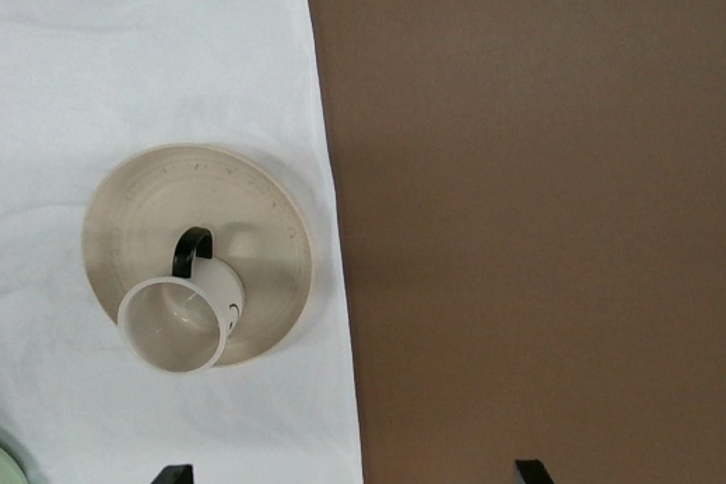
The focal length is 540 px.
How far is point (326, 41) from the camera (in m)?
0.485
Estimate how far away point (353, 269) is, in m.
0.550
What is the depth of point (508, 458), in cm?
61.5
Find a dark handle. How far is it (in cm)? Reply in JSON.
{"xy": [196, 244], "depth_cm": 48.1}
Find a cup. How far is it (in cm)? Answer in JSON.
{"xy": [178, 318], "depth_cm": 55.6}
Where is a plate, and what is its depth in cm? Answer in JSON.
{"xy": [168, 189], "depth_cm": 52.5}
